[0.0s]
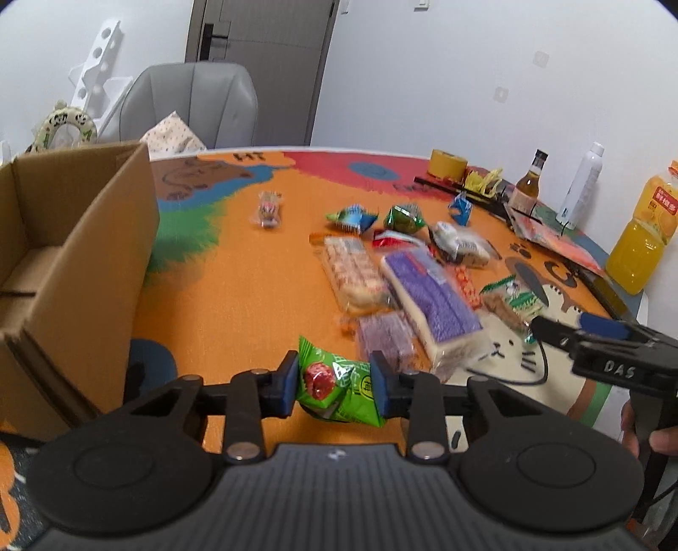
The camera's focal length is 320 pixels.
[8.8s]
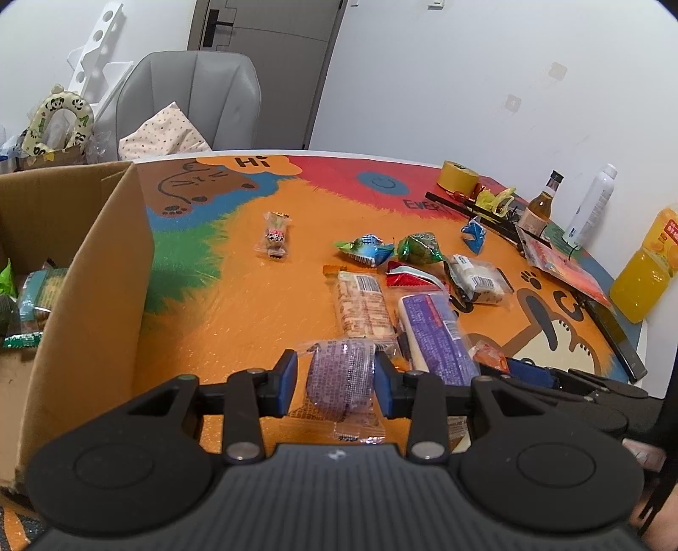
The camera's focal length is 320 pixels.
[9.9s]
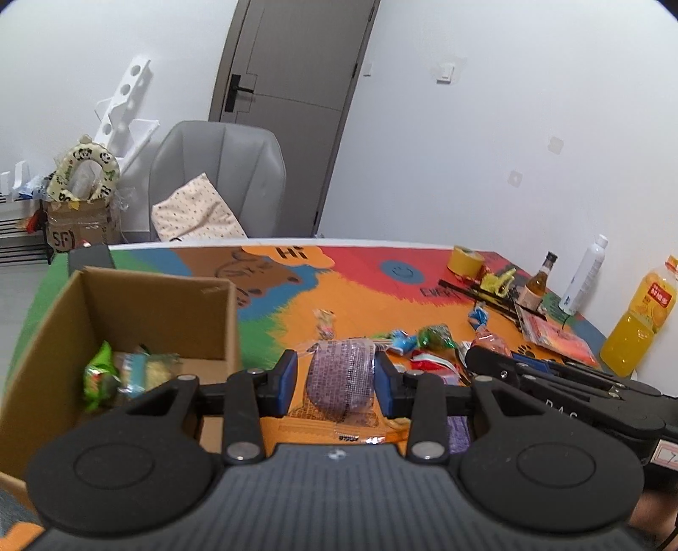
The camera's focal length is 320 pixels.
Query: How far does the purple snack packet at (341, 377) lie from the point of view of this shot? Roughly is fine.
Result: 14 cm
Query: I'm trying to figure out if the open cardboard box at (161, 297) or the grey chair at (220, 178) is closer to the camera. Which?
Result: The open cardboard box
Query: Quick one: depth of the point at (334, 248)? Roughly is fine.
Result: 63 cm
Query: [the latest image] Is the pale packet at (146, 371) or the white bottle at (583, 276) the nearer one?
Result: The pale packet
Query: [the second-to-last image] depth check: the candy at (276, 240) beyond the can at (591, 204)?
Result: No
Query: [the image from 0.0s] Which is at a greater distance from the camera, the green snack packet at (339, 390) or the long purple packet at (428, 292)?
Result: The long purple packet
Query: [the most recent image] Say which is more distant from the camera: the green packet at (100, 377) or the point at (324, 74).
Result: The point at (324, 74)
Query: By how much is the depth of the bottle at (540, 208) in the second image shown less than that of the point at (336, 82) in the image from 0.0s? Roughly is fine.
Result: 113 cm
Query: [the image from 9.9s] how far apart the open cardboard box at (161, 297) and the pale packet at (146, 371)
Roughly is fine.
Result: 7 cm
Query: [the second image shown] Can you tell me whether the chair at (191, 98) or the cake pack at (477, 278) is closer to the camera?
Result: The cake pack
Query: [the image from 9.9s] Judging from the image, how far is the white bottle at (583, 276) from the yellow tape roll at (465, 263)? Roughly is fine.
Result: 36 cm
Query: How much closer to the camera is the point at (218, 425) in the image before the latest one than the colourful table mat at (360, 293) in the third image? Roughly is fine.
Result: 35 cm
